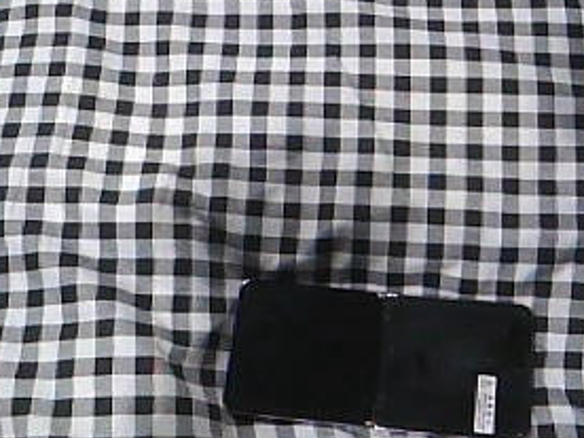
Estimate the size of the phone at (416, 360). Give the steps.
Physical size ≈ 16.8 cm
Endpoints: (230, 346), (532, 370)
Size in pixels = √((532 - 230)² + (370 - 346)²) = 303 px
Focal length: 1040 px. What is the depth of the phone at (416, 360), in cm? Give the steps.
Depth = focal length × physical size / size in pixels = 1040 × 16.8 / 303 = 57.7 cm
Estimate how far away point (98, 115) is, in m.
0.619
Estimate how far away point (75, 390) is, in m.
0.544
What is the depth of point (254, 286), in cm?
59.6
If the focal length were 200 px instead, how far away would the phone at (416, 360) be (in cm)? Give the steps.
Depth = focal length × physical size / size in pixels = 200 × 16.8 / 303 = 11.1 cm
